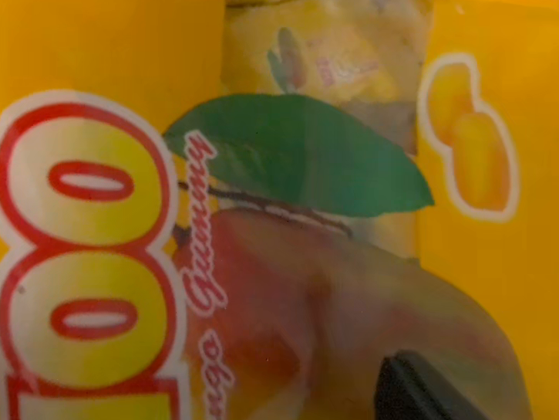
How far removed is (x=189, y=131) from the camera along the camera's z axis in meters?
0.094

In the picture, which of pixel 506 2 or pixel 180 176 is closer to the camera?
pixel 180 176

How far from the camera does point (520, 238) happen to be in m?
0.147

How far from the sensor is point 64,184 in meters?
0.080

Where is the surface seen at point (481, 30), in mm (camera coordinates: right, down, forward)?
(50, -44, 140)

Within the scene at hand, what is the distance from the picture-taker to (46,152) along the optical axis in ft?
0.258

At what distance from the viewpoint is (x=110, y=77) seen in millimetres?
85

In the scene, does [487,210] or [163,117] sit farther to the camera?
[487,210]

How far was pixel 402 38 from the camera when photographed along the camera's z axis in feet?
0.410

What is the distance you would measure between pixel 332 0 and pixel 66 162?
0.067 meters

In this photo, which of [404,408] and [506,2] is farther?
[506,2]

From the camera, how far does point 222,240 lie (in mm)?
96

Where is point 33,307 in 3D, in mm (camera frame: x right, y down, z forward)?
(-38, 14, 78)

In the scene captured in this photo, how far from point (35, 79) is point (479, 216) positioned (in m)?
0.108

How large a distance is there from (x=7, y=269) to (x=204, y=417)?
0.041m

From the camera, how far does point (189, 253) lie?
9.3cm

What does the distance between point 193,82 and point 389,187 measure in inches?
2.02
